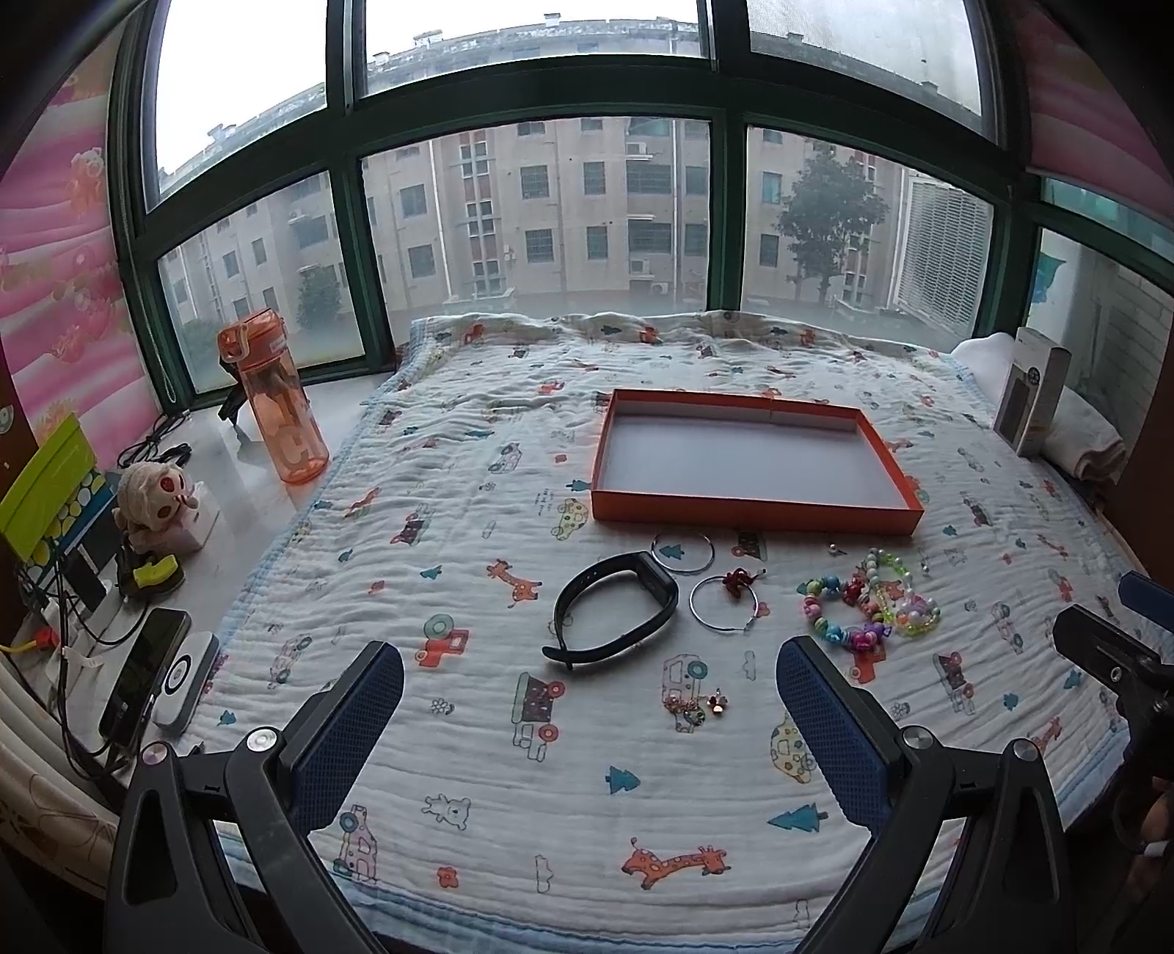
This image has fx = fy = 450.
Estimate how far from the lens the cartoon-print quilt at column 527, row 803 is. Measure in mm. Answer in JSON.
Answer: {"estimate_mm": 203}
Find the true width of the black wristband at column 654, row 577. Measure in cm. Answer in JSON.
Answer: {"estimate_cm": 8.7}
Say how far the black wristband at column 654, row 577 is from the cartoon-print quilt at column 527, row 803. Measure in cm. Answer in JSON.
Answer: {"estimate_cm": 16.7}
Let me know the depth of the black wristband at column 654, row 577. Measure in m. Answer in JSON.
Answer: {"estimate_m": 0.302}
